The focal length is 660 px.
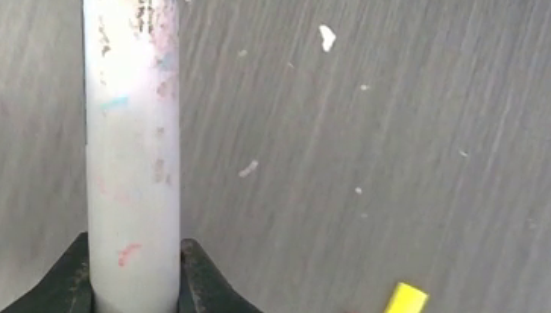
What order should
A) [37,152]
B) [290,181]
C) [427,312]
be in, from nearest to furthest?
[37,152] → [290,181] → [427,312]

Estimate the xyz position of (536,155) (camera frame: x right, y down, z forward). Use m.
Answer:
(0.115, 0.000, 0.324)

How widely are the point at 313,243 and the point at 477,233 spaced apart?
0.077 metres

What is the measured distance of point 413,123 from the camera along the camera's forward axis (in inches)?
12.01

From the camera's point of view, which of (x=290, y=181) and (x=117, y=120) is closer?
(x=117, y=120)

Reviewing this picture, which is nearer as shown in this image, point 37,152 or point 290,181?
point 37,152

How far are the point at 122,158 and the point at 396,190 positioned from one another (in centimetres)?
22.4

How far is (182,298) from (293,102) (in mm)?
189

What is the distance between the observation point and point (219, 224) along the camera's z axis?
0.283 m

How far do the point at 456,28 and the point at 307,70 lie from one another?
2.74 inches

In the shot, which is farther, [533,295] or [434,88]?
[533,295]

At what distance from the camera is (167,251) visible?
0.331ft

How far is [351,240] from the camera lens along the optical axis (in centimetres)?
30.1

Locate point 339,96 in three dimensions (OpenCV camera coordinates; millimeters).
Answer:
(26, -26, 294)

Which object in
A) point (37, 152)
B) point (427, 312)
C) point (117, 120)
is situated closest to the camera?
point (117, 120)

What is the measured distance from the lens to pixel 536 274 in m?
0.330

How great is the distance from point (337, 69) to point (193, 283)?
0.196 metres

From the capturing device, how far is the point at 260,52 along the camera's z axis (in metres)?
0.282

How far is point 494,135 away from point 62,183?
0.192 m

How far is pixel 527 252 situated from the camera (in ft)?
1.075

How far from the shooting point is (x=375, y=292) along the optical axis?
307 mm

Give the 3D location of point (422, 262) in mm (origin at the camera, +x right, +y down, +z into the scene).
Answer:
(64, 48, 312)

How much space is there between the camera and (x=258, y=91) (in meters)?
0.283
